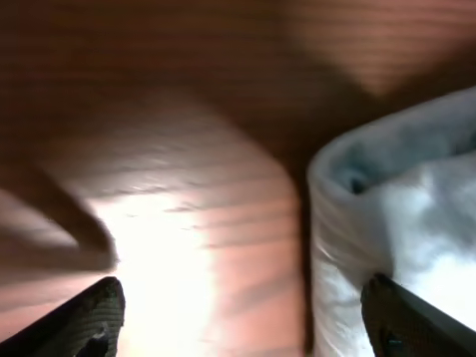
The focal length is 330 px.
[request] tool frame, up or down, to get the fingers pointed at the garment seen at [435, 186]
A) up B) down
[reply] A
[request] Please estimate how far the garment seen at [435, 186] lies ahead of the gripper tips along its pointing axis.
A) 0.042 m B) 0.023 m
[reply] B
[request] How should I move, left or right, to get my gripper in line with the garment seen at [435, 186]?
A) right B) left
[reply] A
